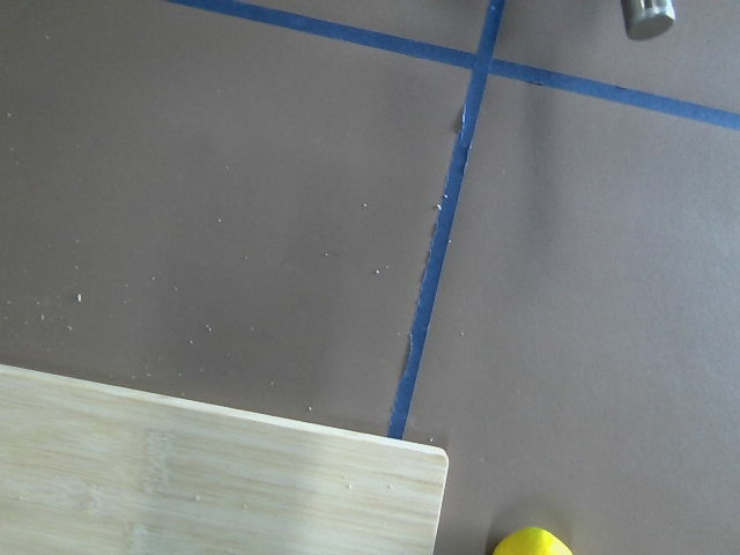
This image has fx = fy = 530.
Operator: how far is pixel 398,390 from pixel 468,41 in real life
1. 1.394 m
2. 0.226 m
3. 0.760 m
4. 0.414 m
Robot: 2
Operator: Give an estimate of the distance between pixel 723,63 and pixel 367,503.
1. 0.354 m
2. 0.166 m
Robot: 1
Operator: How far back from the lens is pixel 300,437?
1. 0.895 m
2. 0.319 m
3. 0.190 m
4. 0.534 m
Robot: 2
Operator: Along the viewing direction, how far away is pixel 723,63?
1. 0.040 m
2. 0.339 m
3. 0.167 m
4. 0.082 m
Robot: 2
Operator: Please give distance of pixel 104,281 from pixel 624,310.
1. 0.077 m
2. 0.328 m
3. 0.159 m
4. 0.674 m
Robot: 2
